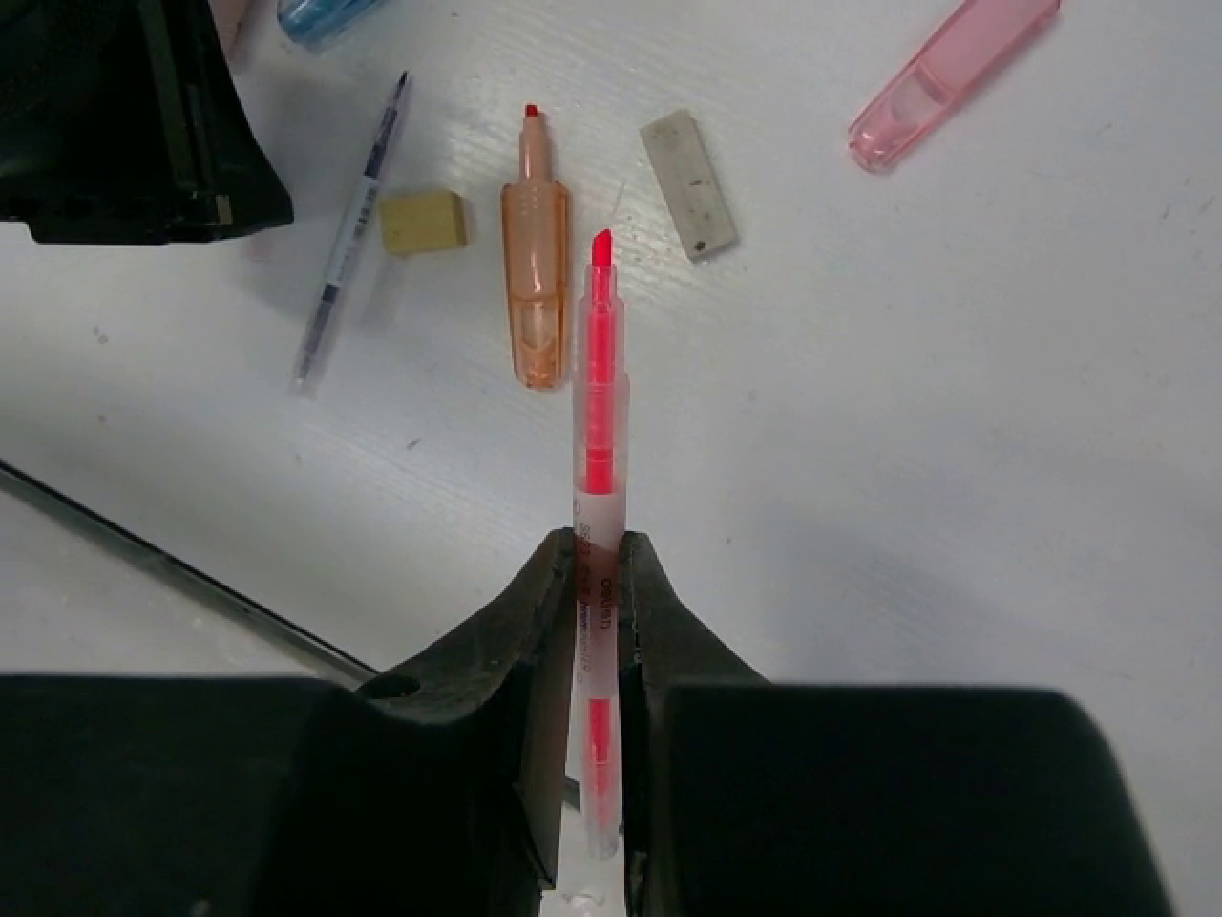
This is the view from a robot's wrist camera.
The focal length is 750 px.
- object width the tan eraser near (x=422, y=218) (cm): 2.4
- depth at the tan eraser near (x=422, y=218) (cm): 30.8
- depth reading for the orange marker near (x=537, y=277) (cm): 30.3
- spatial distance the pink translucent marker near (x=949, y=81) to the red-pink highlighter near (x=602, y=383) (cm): 22.0
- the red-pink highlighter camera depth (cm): 13.8
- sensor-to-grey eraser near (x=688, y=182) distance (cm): 29.1
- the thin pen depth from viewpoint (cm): 32.5
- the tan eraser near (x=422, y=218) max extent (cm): 3.6
